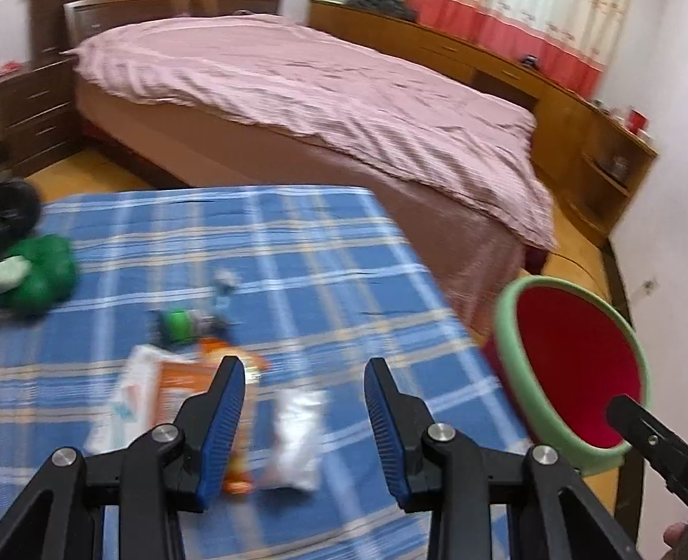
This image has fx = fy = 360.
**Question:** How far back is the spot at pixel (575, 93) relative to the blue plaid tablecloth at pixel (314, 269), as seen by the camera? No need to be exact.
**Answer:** 188 cm

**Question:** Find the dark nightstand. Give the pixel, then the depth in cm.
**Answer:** (31, 119), 98 cm

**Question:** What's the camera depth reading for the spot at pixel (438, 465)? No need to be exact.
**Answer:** 7 cm

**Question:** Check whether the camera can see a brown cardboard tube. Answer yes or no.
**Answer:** No

